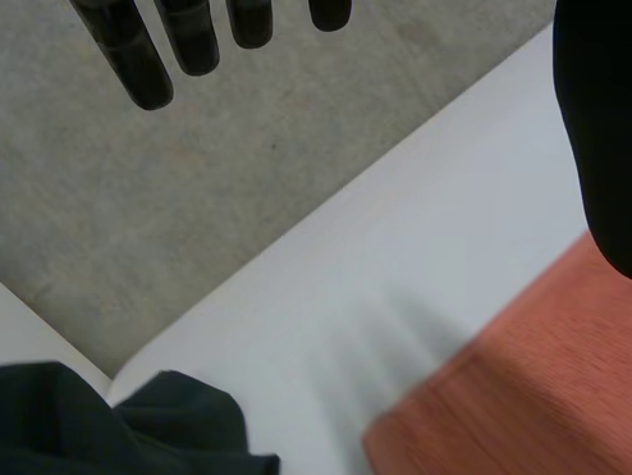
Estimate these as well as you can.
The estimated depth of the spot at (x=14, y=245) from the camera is 62.2 cm.
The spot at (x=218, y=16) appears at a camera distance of 59.2 cm.
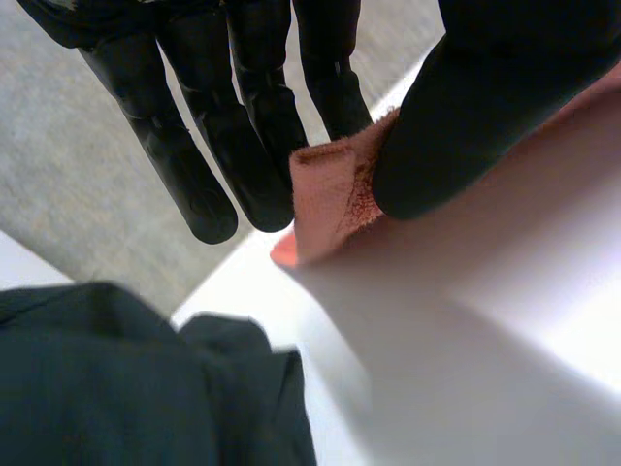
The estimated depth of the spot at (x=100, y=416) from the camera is 14.9 cm.
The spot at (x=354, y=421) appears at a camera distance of 20.9 cm.
